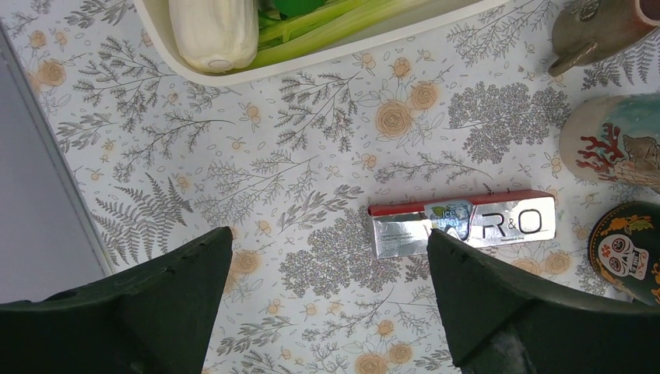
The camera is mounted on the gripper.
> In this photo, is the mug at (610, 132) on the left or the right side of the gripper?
right
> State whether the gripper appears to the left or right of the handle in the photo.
left
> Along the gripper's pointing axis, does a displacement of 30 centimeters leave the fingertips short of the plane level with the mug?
no
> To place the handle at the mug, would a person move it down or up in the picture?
down
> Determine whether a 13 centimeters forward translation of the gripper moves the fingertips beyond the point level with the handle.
no
